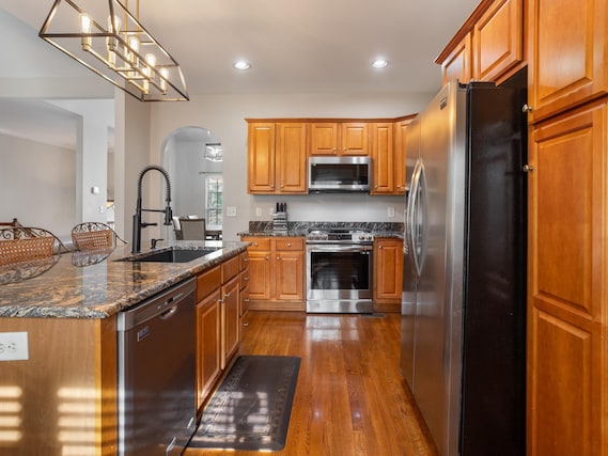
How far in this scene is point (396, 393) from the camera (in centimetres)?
226

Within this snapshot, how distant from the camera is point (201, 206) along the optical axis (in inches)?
328

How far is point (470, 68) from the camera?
1950mm

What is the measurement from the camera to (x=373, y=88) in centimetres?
438

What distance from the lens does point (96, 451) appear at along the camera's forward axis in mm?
1064

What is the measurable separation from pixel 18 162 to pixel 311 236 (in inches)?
316

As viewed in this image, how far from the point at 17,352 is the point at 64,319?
170 mm

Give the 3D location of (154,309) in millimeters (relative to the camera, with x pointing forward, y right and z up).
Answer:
(1327, -552, -301)

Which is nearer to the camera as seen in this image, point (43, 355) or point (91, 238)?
point (43, 355)

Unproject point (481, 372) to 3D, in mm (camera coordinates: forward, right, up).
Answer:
(1519, 783, -635)

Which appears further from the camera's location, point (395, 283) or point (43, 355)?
point (395, 283)

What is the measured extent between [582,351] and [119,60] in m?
4.65

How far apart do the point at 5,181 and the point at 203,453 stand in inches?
355

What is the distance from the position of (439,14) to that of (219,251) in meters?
2.45

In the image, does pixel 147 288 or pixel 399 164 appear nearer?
pixel 147 288

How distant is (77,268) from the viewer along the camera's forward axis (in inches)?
66.6

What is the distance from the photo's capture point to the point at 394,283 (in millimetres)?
4047

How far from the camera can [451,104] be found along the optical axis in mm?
1522

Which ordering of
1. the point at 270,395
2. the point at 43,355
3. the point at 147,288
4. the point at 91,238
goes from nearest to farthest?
the point at 43,355
the point at 147,288
the point at 270,395
the point at 91,238

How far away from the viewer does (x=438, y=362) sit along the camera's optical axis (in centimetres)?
164

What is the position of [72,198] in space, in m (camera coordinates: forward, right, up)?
(10.16, -6.51, 0.84)

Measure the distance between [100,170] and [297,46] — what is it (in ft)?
16.4

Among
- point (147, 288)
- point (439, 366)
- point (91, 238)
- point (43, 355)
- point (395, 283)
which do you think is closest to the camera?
point (43, 355)
